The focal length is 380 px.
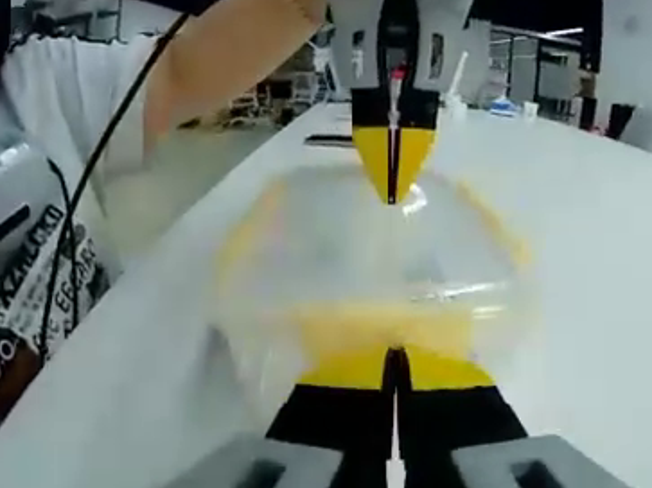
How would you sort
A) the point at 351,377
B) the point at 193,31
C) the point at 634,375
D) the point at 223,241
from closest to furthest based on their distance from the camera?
the point at 351,377 → the point at 634,375 → the point at 193,31 → the point at 223,241

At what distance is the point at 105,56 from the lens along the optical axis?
0.317 metres

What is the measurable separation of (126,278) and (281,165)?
0.390 meters

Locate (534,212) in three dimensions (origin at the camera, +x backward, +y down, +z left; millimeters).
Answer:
(-424, -34, -260)

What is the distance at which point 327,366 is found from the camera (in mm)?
103

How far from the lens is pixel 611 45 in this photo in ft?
7.707

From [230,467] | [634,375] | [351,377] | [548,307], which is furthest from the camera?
[548,307]

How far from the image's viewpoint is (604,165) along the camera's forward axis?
2.225 feet

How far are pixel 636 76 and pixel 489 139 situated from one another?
258.2 centimetres

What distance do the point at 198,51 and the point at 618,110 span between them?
9.964 feet

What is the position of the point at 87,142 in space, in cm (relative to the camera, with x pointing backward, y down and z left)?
(-32.5, -9.0, 25.2)

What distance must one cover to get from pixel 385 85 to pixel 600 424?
0.725 feet

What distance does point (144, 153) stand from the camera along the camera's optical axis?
1.267ft

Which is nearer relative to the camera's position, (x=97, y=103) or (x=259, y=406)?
(x=259, y=406)

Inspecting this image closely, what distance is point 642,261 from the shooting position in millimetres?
287

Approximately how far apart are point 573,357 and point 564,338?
0.070 feet

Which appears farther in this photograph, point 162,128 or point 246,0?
point 162,128

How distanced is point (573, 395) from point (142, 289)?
0.991 feet

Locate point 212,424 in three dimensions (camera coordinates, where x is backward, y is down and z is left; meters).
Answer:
(-0.168, 0.091, 0.059)

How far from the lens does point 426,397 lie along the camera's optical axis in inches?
3.30

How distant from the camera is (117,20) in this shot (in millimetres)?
4021

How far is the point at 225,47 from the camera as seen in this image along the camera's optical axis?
29.1 cm

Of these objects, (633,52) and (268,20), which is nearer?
(268,20)
